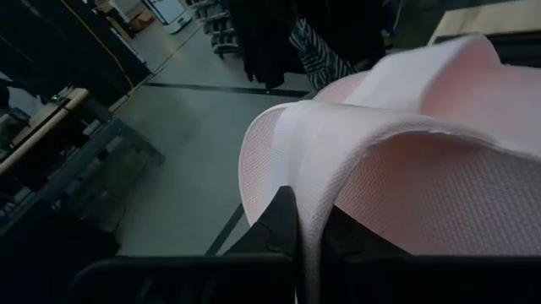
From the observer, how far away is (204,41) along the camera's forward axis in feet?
13.025

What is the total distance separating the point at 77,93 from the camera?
190.8cm

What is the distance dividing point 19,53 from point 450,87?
4.111m

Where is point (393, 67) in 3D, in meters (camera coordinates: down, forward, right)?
(-0.062, 0.195, 0.087)

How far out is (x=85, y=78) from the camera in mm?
3372

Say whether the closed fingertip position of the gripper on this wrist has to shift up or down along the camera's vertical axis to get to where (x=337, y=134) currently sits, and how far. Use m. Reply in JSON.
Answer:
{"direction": "up", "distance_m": 0.026}

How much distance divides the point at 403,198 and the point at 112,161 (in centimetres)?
319.3

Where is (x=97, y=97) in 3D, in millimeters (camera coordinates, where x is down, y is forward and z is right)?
(-735, 3491, -2251)

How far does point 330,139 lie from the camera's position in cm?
9.4

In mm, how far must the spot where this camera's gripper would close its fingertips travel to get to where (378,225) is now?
61

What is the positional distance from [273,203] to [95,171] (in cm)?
314.4

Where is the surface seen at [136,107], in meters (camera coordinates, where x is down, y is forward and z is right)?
(-0.632, 3.665, -1.830)

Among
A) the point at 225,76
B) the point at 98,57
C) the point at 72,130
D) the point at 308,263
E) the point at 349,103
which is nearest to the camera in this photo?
the point at 308,263

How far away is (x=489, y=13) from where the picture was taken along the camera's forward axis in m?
0.470

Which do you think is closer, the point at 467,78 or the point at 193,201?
the point at 467,78

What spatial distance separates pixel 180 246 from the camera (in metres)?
1.713

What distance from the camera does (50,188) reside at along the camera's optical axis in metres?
1.901

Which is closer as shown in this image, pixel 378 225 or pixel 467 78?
pixel 378 225

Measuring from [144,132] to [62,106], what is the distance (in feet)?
3.854

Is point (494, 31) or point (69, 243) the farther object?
point (69, 243)

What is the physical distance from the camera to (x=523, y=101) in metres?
0.161

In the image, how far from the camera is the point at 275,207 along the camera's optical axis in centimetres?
8.5

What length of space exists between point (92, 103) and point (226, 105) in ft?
3.461

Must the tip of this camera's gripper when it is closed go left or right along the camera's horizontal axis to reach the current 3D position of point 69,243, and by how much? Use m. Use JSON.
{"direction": "left", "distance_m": 1.325}

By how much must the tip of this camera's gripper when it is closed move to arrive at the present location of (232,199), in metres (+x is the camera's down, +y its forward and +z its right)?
(0.272, 1.655, -0.271)

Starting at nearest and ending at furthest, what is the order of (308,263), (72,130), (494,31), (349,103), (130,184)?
1. (308,263)
2. (349,103)
3. (494,31)
4. (72,130)
5. (130,184)

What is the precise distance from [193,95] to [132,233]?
1.601 metres
